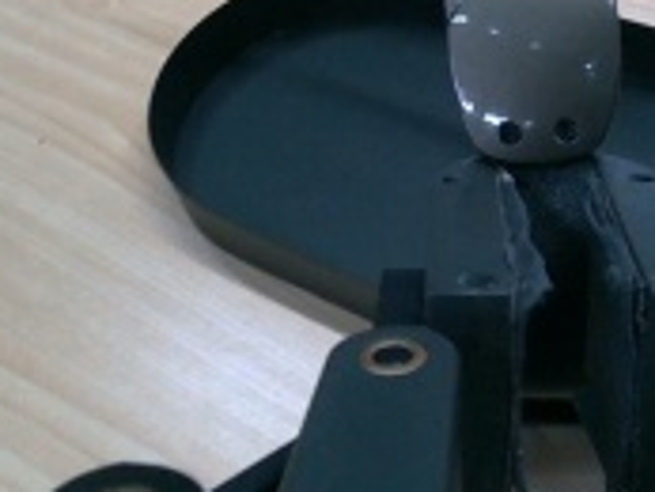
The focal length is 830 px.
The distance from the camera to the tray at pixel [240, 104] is 37cm.
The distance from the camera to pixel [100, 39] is 42cm.
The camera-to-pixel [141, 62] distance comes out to 41cm.
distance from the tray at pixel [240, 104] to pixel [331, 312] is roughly 12cm
